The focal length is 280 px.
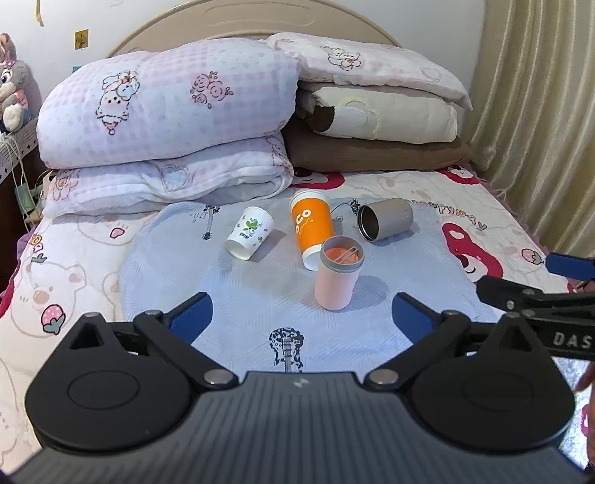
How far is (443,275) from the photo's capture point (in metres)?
0.51

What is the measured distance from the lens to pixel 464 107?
765 millimetres

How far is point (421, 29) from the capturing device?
0.91 m

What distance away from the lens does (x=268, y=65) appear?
50.0 cm

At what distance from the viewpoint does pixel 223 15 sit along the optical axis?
0.75 m

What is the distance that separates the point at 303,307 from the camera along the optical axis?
0.45 m

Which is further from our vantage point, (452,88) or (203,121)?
(452,88)

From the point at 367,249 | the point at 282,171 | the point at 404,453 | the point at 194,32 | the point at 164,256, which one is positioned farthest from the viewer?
the point at 194,32

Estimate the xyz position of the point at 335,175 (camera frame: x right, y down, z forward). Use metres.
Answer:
(0.112, -0.196, 0.808)

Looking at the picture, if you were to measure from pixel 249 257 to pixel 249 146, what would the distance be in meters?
0.27

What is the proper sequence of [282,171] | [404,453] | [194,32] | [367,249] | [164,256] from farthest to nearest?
[194,32] → [282,171] → [367,249] → [164,256] → [404,453]

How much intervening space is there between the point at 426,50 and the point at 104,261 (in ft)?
4.79

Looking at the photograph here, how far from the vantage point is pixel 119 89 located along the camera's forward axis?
43.6 cm

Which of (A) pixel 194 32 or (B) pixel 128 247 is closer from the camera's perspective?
(B) pixel 128 247

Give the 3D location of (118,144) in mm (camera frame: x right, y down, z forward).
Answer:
(-378, -201, 480)

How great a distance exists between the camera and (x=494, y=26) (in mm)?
783

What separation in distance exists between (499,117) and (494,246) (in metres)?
0.84

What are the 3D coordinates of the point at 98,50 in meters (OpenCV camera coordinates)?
(-0.837, -0.784, 0.737)

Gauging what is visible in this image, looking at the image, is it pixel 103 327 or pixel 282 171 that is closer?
pixel 103 327

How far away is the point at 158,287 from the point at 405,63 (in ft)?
2.81

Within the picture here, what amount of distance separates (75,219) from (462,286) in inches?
36.11

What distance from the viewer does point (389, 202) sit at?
552 millimetres

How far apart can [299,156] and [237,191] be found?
8.06 inches
